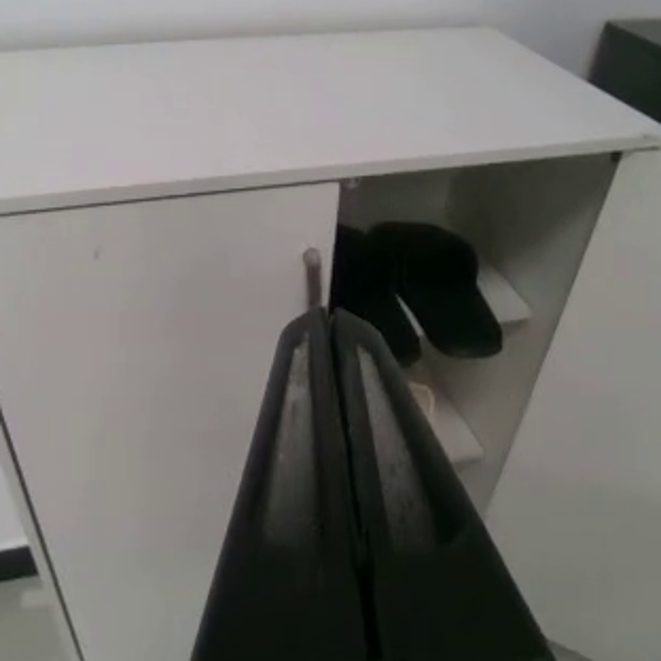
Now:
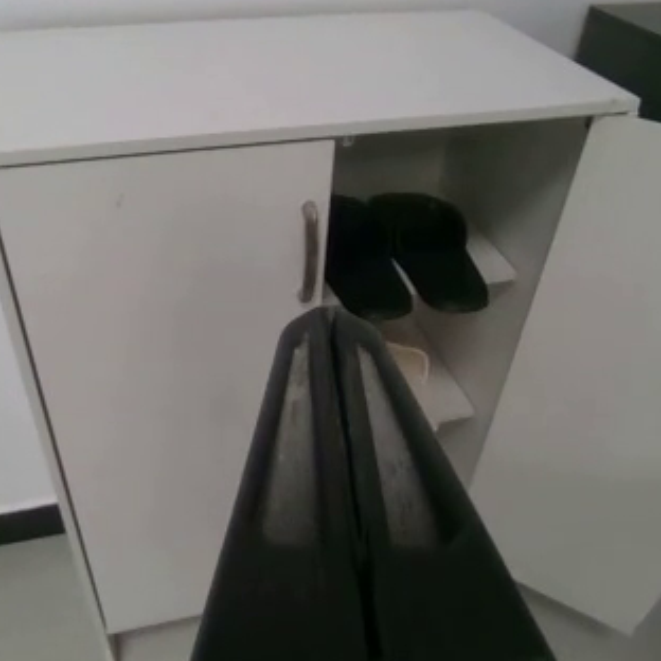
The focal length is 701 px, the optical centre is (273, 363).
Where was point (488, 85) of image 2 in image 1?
[507, 117]
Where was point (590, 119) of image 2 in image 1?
[617, 155]
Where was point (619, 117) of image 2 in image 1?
[650, 152]
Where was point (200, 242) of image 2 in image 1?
[189, 294]
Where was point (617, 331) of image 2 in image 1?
[643, 378]
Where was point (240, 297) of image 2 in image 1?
[234, 350]
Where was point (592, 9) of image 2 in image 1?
[608, 25]
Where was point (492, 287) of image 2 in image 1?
[505, 325]
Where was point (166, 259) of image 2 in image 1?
[151, 313]
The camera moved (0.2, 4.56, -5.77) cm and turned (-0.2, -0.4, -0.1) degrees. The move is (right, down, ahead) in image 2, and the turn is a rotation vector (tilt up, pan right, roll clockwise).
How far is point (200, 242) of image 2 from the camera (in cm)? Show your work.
In image 1: (189, 294)
Lens distortion: small
With the camera's turn undone = (189, 294) rotated by (0.2, 0.4, 0.1) degrees = (194, 291)
Disparity in y = 291 − 242 = 49 px
Pixels from centre = 291 − 363 = -72 px
Depth = (focal length × move down − pixels from centre × move ahead) / disparity = (701 × 4.56 − (-72) × (-5.77)) / 49 = (3196.56 − 415.44) / 49 = 2781.12 / 49 = 56.8 cm
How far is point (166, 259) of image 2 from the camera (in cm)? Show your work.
In image 1: (151, 313)
Lens distortion: small
With the camera's turn undone = (151, 313) rotated by (0.2, 0.4, 0.1) degrees = (156, 310)
Disparity in y = 310 − 259 = 51 px
Pixels from centre = 310 − 363 = -53 px
Depth = (focal length × move down − pixels from centre × move ahead) / disparity = (701 × 4.56 − (-53) × (-5.77)) / 51 = (3196.56 − 305.81) / 51 = 2890.75 / 51 = 56.7 cm
